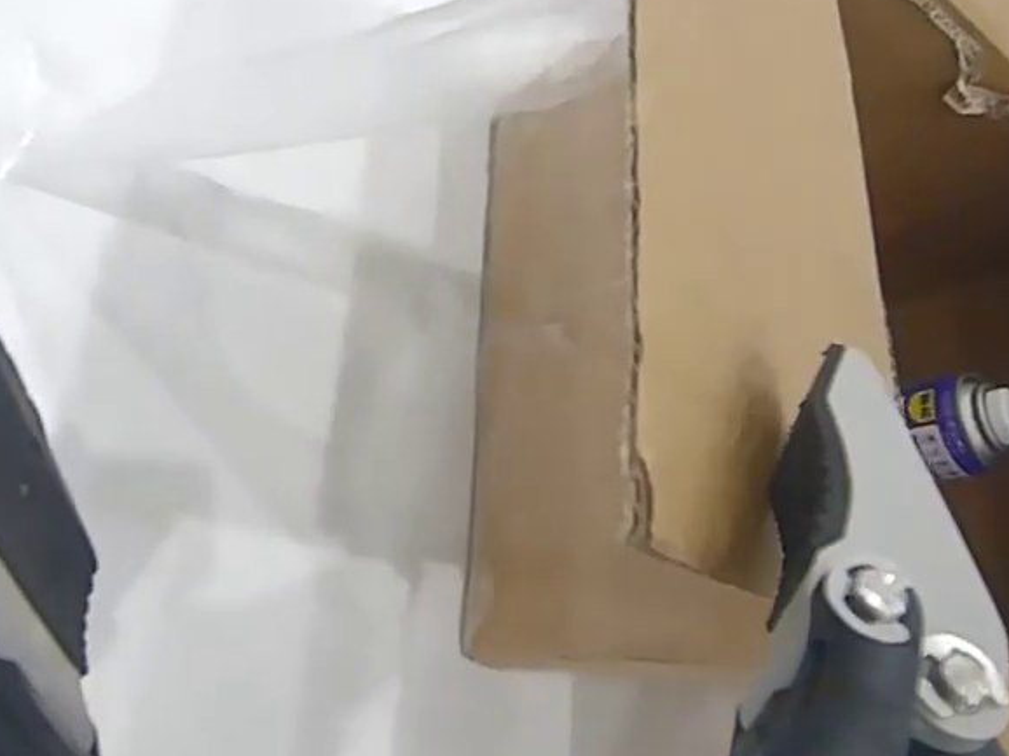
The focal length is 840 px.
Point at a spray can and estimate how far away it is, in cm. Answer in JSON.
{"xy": [967, 421], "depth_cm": 34.1}
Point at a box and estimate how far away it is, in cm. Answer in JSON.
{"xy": [898, 215], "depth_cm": 41.7}
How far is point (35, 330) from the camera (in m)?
0.243
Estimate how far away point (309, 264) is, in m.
0.305
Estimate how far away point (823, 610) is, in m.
0.081
